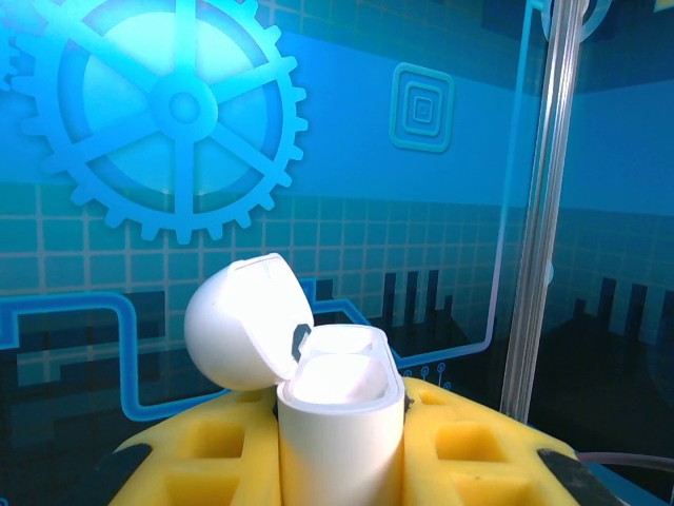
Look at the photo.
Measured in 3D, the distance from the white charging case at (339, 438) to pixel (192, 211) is 17.1 in.
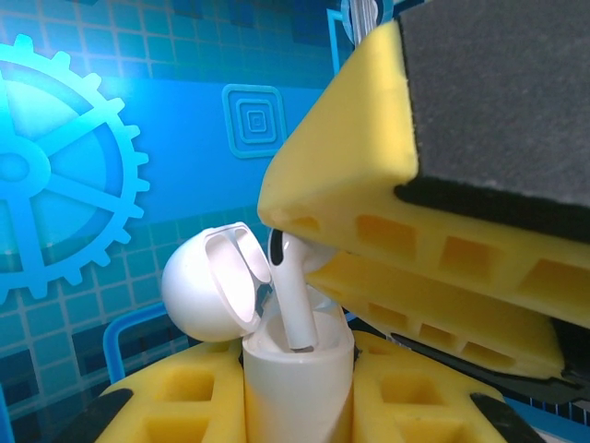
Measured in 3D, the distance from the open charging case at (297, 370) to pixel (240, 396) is 0.4 in.
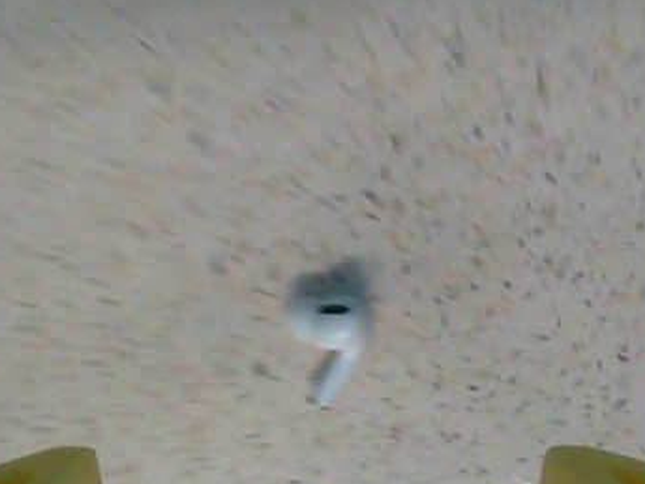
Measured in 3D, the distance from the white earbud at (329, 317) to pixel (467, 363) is 1.6 in.
